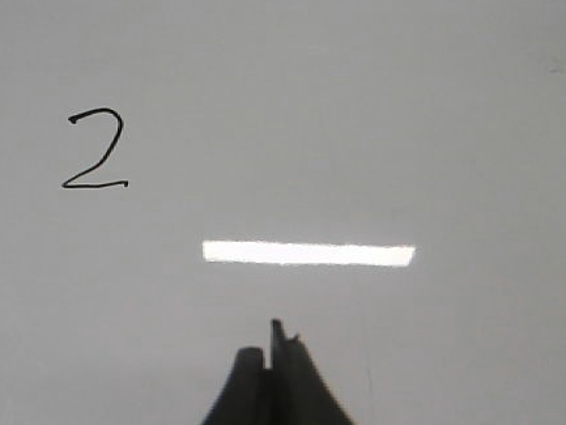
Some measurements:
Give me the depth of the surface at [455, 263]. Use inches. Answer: Roughly 14.5 inches.
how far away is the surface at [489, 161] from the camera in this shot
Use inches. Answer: 14.8 inches or so.
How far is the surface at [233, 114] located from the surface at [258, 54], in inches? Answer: About 1.6 inches apart.
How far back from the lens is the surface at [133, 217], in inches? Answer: That's 14.4 inches.
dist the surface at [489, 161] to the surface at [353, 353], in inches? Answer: Estimated: 5.3 inches.
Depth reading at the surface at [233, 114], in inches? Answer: 14.8 inches.
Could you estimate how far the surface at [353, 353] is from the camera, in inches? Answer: Depth: 14.2 inches.
